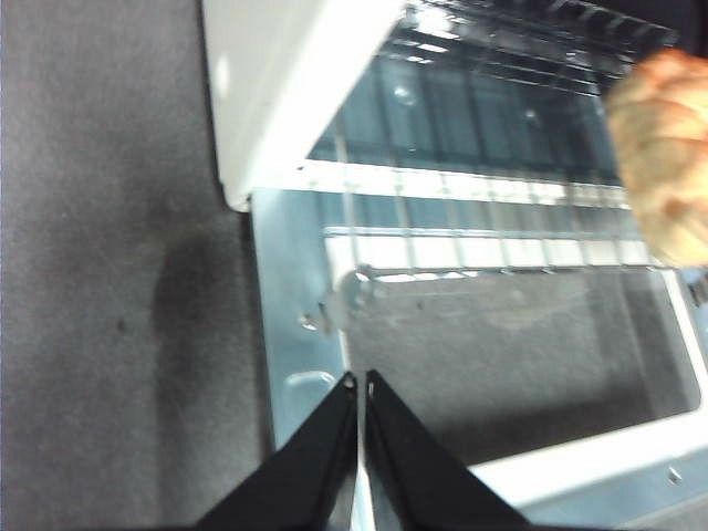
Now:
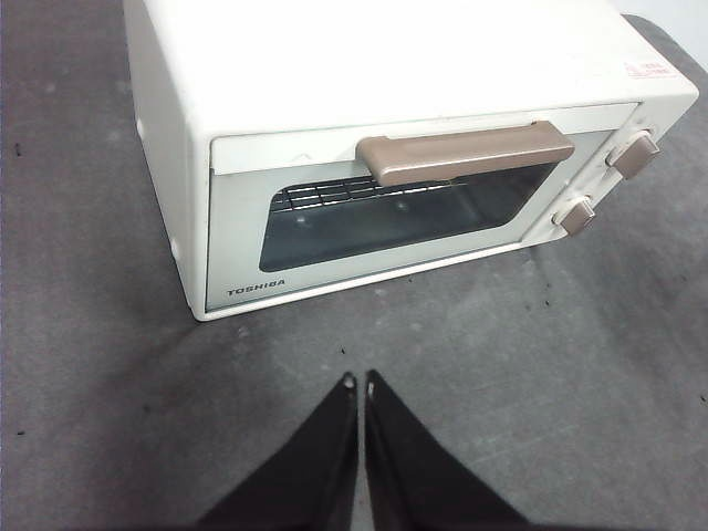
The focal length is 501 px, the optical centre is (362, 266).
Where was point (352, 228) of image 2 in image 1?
[466, 126]
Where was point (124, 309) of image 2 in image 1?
[111, 154]
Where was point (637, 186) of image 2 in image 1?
out of view
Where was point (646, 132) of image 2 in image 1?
out of view
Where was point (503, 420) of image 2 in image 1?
hidden
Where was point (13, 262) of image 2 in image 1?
out of view
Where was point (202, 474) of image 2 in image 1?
[193, 446]
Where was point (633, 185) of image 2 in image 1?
out of view
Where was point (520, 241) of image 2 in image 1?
hidden
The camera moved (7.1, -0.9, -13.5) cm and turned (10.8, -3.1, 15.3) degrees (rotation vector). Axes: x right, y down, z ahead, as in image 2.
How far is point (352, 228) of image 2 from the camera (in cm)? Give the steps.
In image 1: (466, 126)
Lens distortion: small
Without the rotation = (466, 126) rotated by (-10.8, 3.1, -15.3) degrees = (462, 197)
Disparity in x = 462 - 352 = 110 px
Pixels from centre = 462 - 362 = 100 px
Depth = (focal length × move right - pixels from centre × move ahead) / disparity = (501 × 7.1 - 100 × (-13.5)) / 110 = (3557.1 - (-1350)) / 110 = 4907.1 / 110 = 44.6 cm
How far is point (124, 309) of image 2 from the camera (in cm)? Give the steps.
In image 1: (111, 154)
Lens distortion: small
Without the rotation = (111, 154) rotated by (-10.8, 3.1, -15.3) degrees = (139, 314)
Disparity in x = 139 - 124 = 15 px
Pixels from centre = 139 - 362 = -223 px
Depth = (focal length × move right - pixels from centre × move ahead) / disparity = (501 × 7.1 - (-223) × (-13.5)) / 15 = (3557.1 - 3010.5) / 15 = 546.6 / 15 = 36.4 cm
